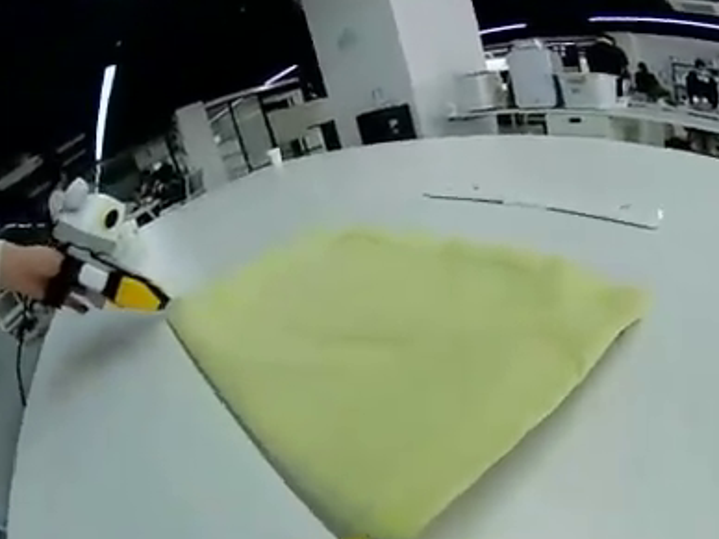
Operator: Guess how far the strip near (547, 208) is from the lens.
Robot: 37.6 centimetres
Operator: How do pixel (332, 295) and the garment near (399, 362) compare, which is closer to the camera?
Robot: the garment near (399, 362)
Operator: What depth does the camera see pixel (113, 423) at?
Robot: 22.1 centimetres
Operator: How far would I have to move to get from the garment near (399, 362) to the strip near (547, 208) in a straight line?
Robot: 28.1 centimetres
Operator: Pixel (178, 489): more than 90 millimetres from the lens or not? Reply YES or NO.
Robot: YES
